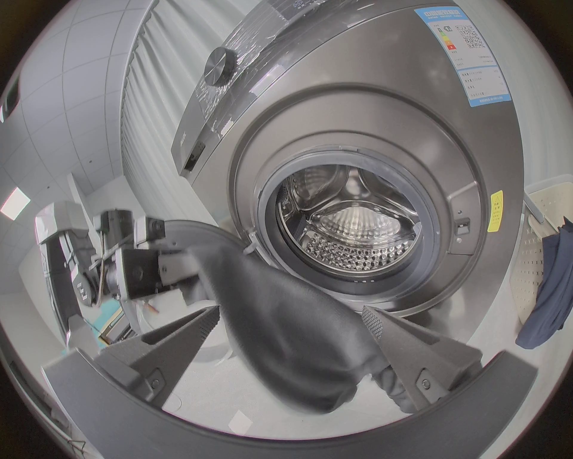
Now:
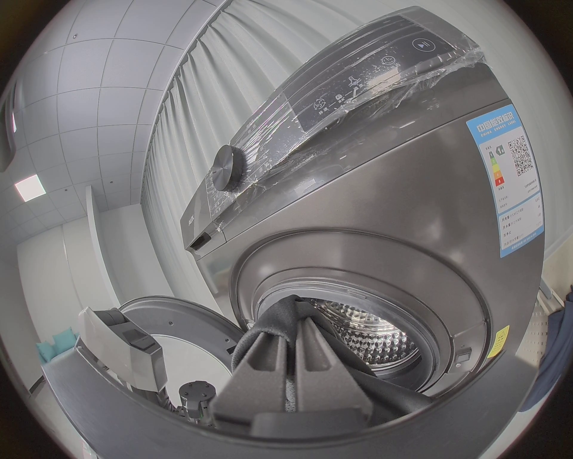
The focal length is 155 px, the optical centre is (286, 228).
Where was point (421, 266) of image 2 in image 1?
[401, 112]
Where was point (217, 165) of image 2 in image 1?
[211, 65]
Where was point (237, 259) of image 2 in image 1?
[233, 155]
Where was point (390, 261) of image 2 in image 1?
[373, 112]
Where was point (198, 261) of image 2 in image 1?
[193, 182]
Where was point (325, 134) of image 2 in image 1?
[304, 20]
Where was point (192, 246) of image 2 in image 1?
[187, 168]
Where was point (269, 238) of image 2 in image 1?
[262, 118]
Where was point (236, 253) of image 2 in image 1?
[231, 148]
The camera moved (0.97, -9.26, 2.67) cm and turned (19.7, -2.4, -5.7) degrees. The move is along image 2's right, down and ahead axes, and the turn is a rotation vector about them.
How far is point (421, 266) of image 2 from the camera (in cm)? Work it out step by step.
Same point in image 1: (401, 112)
Lens distortion: too large to triangulate
Depth by eye ≈ 10.6 cm
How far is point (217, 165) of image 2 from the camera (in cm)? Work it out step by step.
Same point in image 1: (211, 65)
Lens distortion: too large to triangulate
Depth by eye ≈ 19.0 cm
